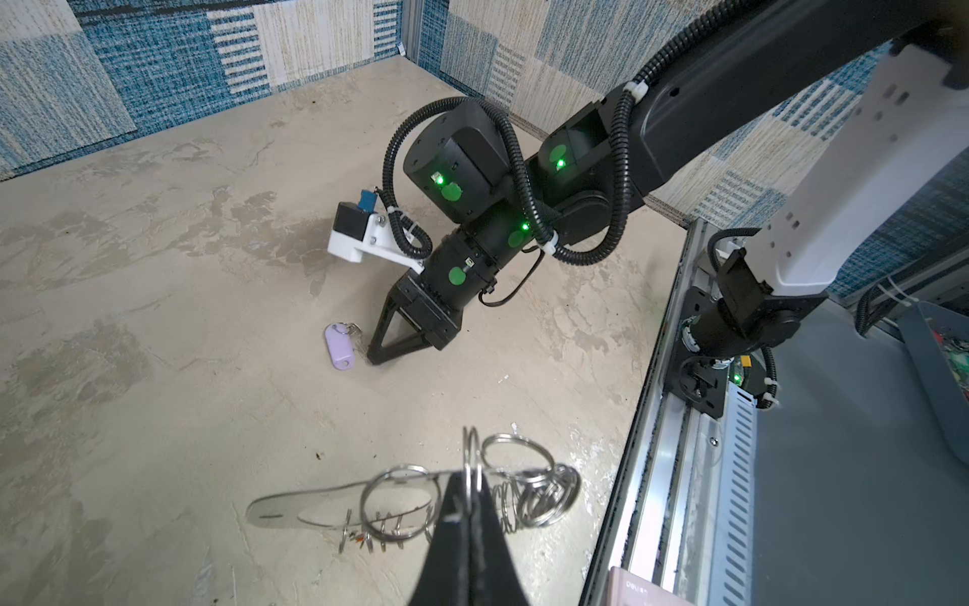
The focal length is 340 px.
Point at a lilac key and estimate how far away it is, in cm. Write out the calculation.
Position in the image: (338, 333)
Endpoints: (334, 324), (344, 370)
Apparent size = sqrt((344 - 334)^2 + (370 - 324)^2) = 47 px
True size: about 4.8 cm
Depth = focal length * true size / apparent size = 340 * 4.8 / 47 = 34.7 cm
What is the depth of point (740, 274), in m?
0.384
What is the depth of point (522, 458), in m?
0.333
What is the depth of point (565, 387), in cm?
38.8
